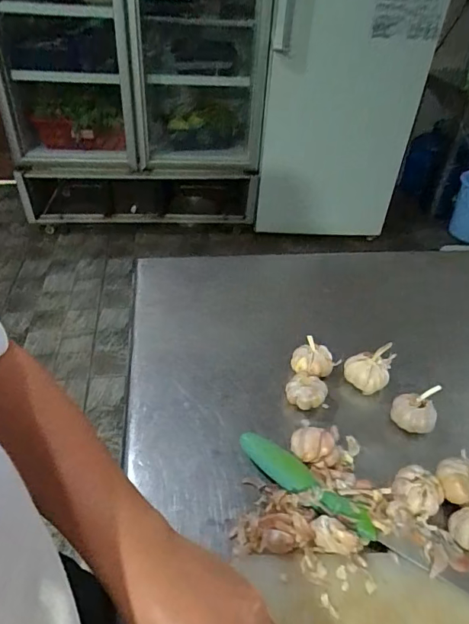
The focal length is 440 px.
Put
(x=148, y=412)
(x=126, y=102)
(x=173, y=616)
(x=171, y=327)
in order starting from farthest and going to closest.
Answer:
(x=126, y=102) → (x=171, y=327) → (x=148, y=412) → (x=173, y=616)

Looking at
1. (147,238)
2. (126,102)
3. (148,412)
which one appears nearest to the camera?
(148,412)

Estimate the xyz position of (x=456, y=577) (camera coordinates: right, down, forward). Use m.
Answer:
(0.181, 0.217, 0.364)

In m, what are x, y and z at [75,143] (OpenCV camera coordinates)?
(-0.780, -0.825, 2.167)

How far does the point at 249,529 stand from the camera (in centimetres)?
37.9

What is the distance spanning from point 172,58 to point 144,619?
2397mm

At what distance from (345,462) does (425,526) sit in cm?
8.5

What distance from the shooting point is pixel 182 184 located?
241.4 centimetres

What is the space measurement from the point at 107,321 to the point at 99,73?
1123 millimetres

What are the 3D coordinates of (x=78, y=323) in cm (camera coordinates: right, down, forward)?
(-69.2, 5.0, 196.1)

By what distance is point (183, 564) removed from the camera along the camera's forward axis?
26.7cm

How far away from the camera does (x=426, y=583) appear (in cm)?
35.9

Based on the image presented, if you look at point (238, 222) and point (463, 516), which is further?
point (238, 222)

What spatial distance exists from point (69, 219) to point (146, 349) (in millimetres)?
2078

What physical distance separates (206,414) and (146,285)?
25.7cm

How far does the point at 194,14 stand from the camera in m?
2.029

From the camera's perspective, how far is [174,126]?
102.64 inches

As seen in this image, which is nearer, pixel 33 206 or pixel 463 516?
pixel 463 516

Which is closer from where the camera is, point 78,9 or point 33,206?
point 78,9

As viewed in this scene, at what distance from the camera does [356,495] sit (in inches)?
15.80

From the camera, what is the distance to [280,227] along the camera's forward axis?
2776 millimetres

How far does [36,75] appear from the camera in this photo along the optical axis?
80.97 inches

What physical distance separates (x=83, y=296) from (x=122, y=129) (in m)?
0.832
